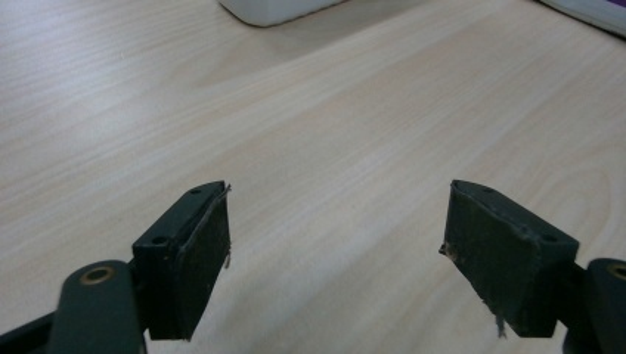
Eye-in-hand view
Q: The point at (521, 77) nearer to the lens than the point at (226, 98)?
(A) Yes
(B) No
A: B
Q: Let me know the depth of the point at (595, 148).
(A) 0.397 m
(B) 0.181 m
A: B
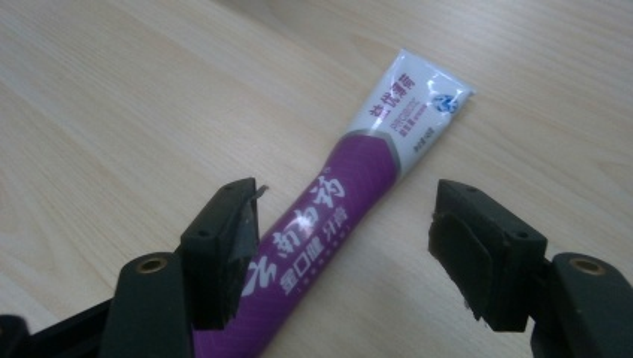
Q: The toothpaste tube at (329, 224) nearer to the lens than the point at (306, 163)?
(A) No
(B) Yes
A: B
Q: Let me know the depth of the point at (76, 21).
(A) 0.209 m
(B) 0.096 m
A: A
